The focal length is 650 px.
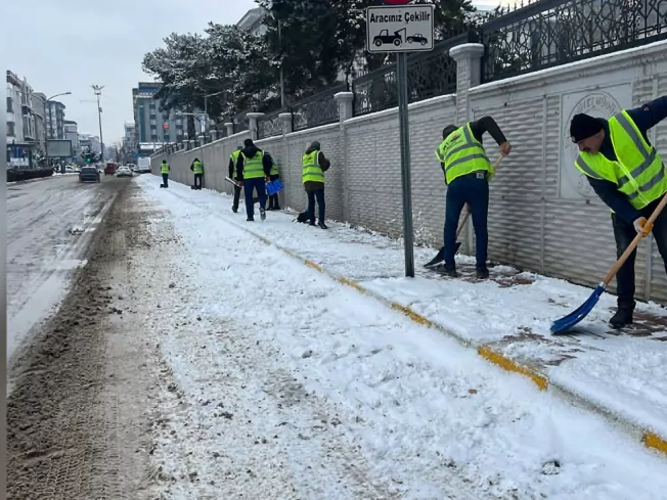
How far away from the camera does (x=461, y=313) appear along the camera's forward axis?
5367mm

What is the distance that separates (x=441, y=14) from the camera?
20515mm

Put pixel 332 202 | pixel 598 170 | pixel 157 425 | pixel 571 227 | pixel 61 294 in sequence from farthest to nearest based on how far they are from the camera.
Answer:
pixel 332 202, pixel 61 294, pixel 571 227, pixel 598 170, pixel 157 425

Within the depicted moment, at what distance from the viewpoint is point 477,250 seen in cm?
694

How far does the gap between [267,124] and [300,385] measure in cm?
1679

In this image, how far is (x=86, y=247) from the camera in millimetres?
11572

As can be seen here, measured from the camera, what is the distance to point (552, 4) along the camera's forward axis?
654cm

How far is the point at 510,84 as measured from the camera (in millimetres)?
7021

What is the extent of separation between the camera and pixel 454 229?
716 cm

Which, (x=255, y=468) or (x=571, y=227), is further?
(x=571, y=227)

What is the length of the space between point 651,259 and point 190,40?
180ft

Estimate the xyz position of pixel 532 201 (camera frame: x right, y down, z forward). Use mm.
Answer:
(2150, -520, 6866)

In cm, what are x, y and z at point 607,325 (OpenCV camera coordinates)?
(208, 58, 481)

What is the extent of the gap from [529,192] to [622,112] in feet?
8.13

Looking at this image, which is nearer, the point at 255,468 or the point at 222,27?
the point at 255,468

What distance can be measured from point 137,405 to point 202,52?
1873 inches

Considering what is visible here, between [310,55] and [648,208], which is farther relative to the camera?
[310,55]

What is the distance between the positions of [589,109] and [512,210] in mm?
1643

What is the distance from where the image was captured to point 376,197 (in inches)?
449

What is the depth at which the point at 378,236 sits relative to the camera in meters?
11.2

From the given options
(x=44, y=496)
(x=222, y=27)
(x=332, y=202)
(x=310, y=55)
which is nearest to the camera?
(x=44, y=496)

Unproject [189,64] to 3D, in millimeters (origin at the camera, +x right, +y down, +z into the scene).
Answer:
(-11369, -14691, 51880)

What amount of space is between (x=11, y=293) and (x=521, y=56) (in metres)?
6.28
